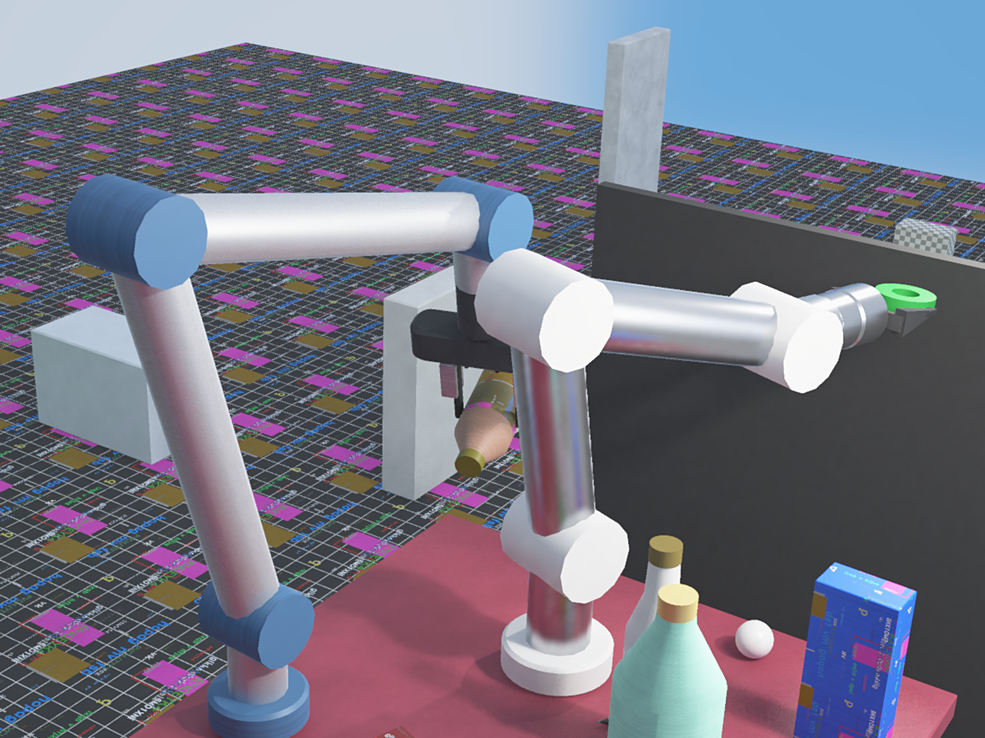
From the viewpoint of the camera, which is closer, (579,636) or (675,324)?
(675,324)

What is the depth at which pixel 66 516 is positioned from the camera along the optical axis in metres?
3.23

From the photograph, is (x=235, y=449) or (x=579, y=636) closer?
(x=235, y=449)

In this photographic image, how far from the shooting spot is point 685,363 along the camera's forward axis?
2039 mm

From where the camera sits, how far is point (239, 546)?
1.36 metres

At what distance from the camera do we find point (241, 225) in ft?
4.09

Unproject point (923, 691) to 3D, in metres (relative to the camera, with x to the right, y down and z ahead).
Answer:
(0.444, 0.333, 1.579)

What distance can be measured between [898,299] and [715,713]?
72.3 cm

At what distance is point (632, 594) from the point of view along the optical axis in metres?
1.73

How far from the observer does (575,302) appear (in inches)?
53.54

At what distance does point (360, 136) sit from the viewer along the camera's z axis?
6044 mm

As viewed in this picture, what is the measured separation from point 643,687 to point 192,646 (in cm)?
181.1

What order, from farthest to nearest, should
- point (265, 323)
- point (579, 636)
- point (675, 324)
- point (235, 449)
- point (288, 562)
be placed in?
point (265, 323) > point (288, 562) > point (579, 636) > point (675, 324) > point (235, 449)

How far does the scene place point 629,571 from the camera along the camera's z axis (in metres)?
2.20

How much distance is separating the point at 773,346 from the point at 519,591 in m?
0.42

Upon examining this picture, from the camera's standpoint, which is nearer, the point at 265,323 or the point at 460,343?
the point at 460,343

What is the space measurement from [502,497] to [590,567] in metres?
1.88

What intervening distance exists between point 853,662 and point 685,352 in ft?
1.08

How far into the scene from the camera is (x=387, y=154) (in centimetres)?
582.5

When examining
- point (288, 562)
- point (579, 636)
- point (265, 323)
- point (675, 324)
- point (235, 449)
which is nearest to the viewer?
point (235, 449)

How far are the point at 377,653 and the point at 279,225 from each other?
533 millimetres

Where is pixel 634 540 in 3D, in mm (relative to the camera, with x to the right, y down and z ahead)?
(202, 245, 2182)

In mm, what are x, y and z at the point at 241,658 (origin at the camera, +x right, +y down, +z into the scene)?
(-236, 272, 1440)
